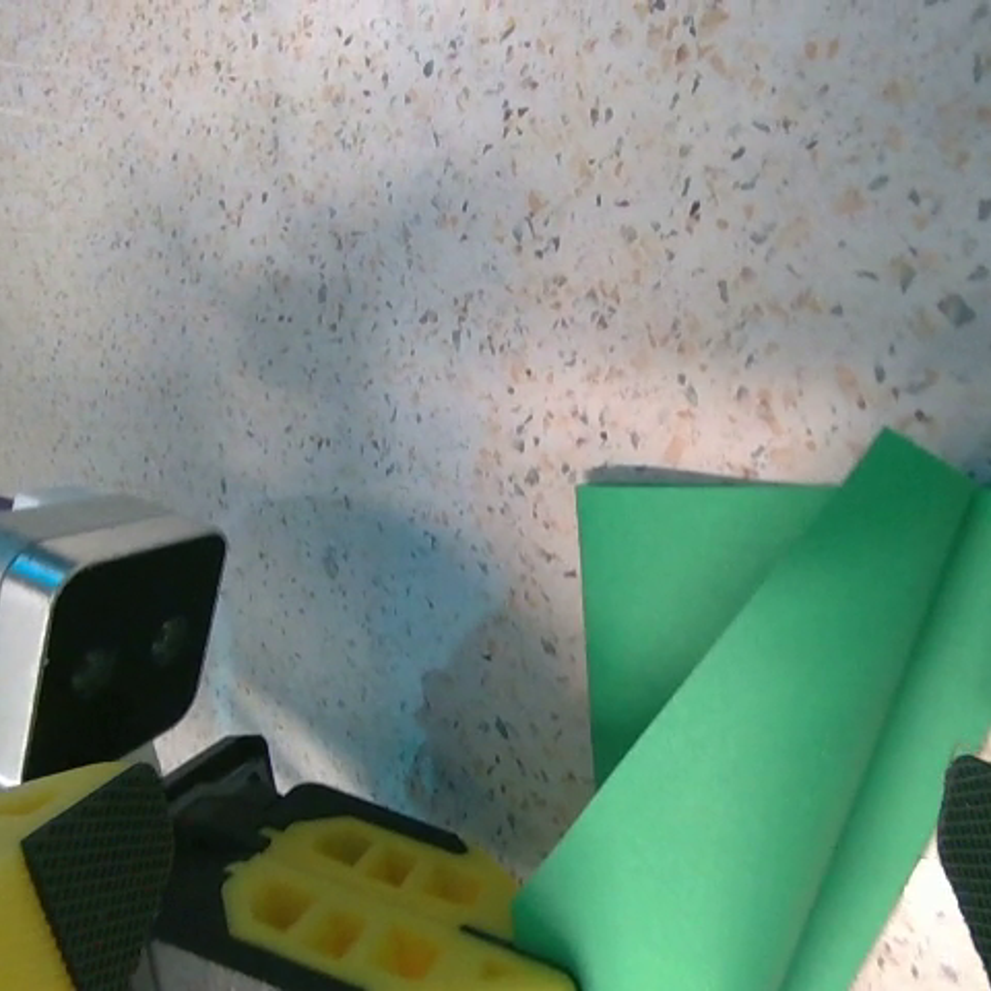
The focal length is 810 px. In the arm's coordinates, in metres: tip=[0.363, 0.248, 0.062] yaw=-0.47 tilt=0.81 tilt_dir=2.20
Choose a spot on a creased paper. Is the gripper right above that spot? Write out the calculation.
Creased paper: at (810, 684)
Spot straight below the gripper: (699, 727)
Gap right in the image ≈ 0.012 m
Gap up in the image ≈ 0.007 m
Image right, in the arm's axes = (cos(yaw), sin(yaw)) = (cos(-0.47), sin(-0.47)) = (0.892, -0.453)
Image up, in the arm's axes = (-sin(yaw), cos(yaw)) = (0.453, 0.892)
Move = gap right · image right + gap up · image up = 0.012 · (0.892, -0.453) + 0.007 · (0.453, 0.892) = (0.014, 0.001) m
Goal = tip + move = (0.363, 0.248) + (0.014, 0.001) = (0.377, 0.249) m
Distance to move = √(0.014² + 0.001²) = 0.014 m
Lined up (within 0.02 m)? 0.014 < 0.02, so yes
